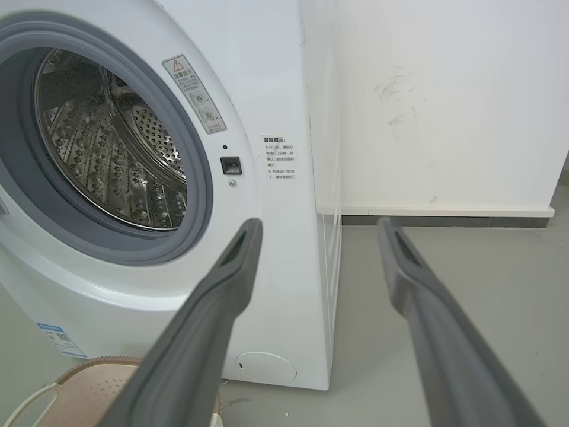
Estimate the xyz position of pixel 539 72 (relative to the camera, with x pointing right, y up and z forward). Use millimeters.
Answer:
(660, 368, 671)

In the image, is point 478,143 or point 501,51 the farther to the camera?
point 478,143

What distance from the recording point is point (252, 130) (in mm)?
304

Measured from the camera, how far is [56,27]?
31.2 cm

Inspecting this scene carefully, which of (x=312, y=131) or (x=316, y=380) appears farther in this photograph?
(x=316, y=380)

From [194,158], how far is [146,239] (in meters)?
0.247

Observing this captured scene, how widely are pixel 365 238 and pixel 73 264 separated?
778 mm

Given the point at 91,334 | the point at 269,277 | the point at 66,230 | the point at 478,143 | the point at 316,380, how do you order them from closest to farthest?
the point at 269,277 → the point at 66,230 → the point at 316,380 → the point at 91,334 → the point at 478,143

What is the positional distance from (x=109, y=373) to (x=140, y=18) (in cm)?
57.1

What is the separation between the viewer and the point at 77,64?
1.935ft

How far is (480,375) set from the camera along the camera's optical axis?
58 mm

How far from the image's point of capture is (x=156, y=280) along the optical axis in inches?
19.83

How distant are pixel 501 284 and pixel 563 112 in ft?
1.642

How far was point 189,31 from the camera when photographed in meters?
0.269

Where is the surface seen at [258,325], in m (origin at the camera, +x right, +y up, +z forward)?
(-0.042, -0.182, 0.481)

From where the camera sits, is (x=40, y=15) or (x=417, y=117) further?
(x=417, y=117)

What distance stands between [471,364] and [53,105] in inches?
27.84

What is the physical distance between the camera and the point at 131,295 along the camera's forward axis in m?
0.534

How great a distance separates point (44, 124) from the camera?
513 mm

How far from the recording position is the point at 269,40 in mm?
257

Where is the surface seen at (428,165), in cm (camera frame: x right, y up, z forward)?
(45.0, 15.1, 87.3)

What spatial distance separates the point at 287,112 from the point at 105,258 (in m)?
0.403

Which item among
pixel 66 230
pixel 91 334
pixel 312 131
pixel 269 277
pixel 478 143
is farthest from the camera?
pixel 478 143
